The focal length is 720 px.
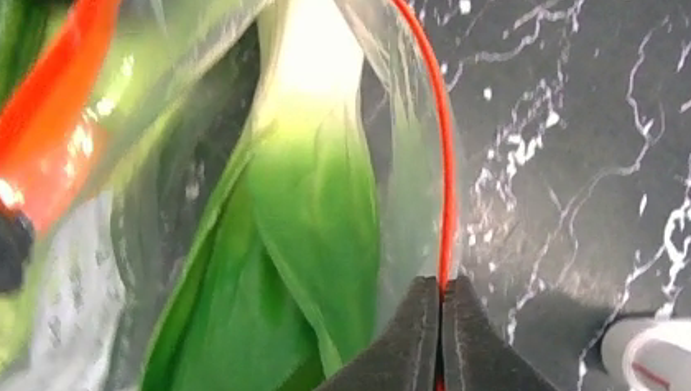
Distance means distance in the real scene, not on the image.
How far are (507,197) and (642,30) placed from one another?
0.388 ft

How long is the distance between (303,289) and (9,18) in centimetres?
22.1

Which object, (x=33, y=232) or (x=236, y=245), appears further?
(x=236, y=245)

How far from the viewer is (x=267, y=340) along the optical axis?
239 millimetres

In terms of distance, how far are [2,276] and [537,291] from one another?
11.08 inches

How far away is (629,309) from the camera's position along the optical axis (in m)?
0.36

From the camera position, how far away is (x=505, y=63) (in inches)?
14.74

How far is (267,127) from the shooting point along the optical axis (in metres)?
0.29

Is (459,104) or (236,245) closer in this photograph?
(236,245)

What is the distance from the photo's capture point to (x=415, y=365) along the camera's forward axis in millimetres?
95

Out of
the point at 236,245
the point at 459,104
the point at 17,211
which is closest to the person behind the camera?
the point at 17,211

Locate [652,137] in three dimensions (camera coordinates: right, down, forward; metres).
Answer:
(0.166, -0.032, 0.367)

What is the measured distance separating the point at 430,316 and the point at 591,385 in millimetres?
285

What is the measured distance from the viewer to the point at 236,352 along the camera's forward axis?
0.24 metres

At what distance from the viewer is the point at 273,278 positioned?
0.25 meters

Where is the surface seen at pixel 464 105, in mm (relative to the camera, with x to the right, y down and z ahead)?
(64, -48, 375)

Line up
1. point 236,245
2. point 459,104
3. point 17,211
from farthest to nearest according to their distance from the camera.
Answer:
point 459,104
point 236,245
point 17,211

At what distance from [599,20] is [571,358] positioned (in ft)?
0.60

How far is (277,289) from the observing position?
24.5 centimetres

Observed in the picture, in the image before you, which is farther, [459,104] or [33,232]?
[459,104]

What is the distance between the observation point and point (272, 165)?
276 mm

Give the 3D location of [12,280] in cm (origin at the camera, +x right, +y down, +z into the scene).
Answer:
(-6.2, 1.6, 14.5)
